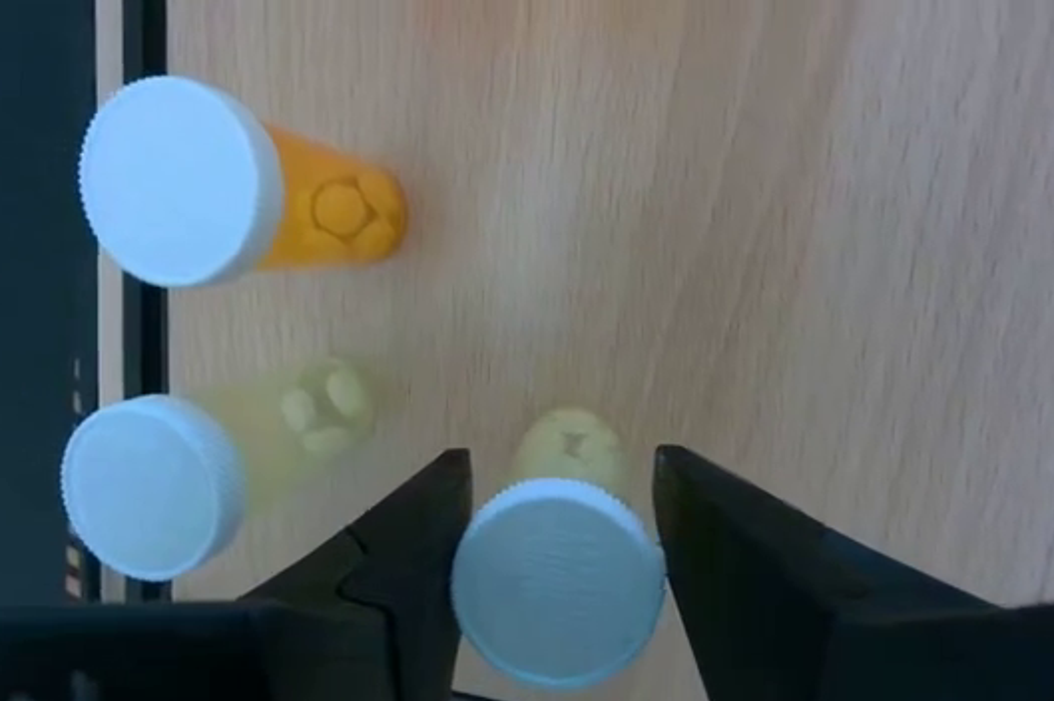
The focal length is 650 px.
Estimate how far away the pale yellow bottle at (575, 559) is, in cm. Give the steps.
Physical size ≈ 2.4 cm
Opposite edges: (485, 504), (658, 611)
Apparent size = √((658 − 485)² + (611 − 504)²) = 203 px
Distance = focal length × physical size / apparent size = 650 × 2.4 / 203 = 7.7 cm
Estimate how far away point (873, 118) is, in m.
0.119
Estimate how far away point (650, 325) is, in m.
0.133
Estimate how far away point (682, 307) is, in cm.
13.1
